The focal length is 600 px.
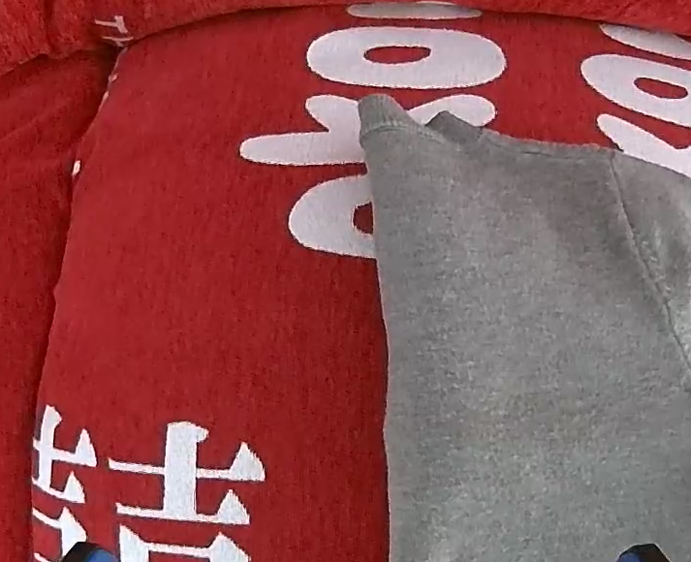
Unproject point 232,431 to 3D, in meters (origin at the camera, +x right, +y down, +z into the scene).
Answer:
(-0.063, 0.082, 0.320)

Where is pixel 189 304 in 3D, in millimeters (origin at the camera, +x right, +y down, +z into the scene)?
(-93, 13, 349)

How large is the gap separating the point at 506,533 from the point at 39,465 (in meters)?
0.285

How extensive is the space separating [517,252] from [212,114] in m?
0.227

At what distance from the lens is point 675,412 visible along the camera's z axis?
0.261 meters

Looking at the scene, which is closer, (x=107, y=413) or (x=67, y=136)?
(x=107, y=413)

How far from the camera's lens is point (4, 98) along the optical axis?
0.414 m

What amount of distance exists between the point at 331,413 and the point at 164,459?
0.330 ft

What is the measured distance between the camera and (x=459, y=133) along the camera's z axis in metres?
0.332

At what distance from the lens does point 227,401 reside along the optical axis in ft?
1.069

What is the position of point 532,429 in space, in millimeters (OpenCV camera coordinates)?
(87, 68, 262)

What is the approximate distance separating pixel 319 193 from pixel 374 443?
15.3 centimetres

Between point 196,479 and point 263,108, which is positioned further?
point 263,108

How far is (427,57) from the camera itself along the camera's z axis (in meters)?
0.399

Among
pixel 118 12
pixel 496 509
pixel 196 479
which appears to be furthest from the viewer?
pixel 118 12

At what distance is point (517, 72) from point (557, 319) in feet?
0.669

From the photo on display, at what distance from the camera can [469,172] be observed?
310 mm

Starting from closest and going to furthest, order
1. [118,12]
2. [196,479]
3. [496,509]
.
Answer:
[496,509]
[196,479]
[118,12]

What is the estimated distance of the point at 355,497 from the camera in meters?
0.300

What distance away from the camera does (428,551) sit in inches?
9.75

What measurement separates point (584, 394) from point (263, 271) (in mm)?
192

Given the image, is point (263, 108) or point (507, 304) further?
point (263, 108)

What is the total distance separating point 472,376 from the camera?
0.880 feet
